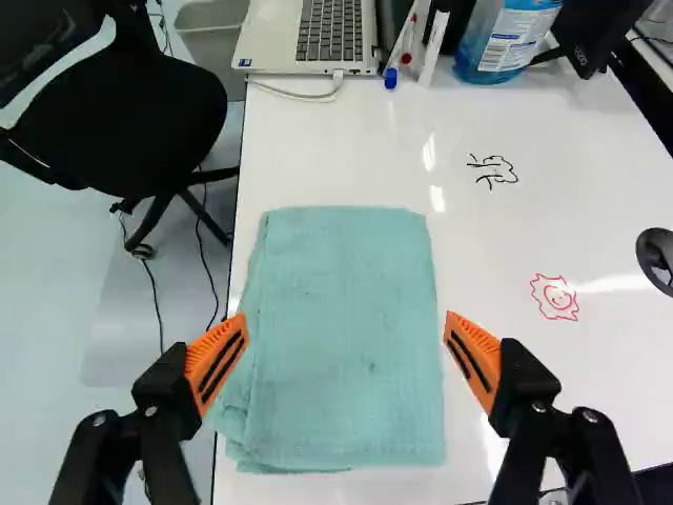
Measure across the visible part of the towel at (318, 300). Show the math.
Actual span: about 24.4 cm
Opposite edges: (314, 206), (326, 472)
Span in pixels = sqrt((326 - 314)^2 + (472 - 206)^2) = 266 px
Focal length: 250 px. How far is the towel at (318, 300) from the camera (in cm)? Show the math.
Distance = focal length * actual span / span in pixels = 250 * 24.4 / 266 = 22.9 cm
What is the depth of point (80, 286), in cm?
107.4
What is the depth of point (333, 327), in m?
0.235
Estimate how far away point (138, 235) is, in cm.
104.3
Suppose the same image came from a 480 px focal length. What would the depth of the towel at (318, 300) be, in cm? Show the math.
Distance = focal length * actual span / span in pixels = 480 * 24.4 / 266 = 44.0 cm
